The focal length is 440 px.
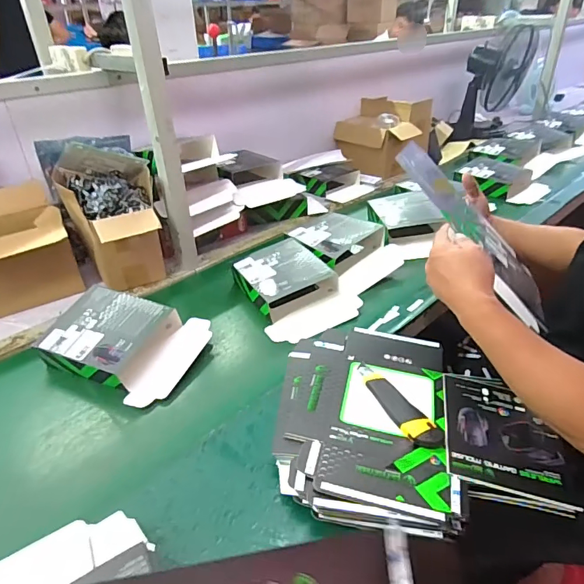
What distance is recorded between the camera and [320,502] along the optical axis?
0.51 m

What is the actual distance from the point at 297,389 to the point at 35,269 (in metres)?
0.63

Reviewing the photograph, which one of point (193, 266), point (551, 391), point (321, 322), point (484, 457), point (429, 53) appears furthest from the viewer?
point (429, 53)

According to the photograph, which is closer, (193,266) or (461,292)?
(461,292)

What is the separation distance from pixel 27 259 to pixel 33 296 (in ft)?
0.29

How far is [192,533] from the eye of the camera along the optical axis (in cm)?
52.3

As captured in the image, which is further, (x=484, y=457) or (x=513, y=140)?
(x=513, y=140)

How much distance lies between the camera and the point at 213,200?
1.04 meters

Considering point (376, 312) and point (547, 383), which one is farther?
point (376, 312)

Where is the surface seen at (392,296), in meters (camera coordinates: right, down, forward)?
(0.212, 0.010, 0.926)

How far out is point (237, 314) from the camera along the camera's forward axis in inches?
35.45

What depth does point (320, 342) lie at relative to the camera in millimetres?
737

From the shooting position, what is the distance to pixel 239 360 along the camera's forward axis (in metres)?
0.78

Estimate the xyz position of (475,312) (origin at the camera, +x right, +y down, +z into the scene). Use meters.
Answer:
(0.238, 0.027, 0.572)

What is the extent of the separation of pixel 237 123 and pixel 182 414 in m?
1.43

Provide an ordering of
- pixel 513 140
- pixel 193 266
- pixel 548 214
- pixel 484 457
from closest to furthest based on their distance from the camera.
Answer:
pixel 484 457
pixel 193 266
pixel 548 214
pixel 513 140

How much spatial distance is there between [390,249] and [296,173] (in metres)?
0.59

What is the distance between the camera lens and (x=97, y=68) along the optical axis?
3.483ft

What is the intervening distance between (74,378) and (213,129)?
1.30 m

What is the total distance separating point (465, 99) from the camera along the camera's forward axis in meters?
2.06

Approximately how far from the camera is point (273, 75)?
5.968 ft

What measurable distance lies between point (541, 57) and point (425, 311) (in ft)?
6.76

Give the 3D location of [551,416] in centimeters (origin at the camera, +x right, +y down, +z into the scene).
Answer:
(31.2, 15.0, 53.0)
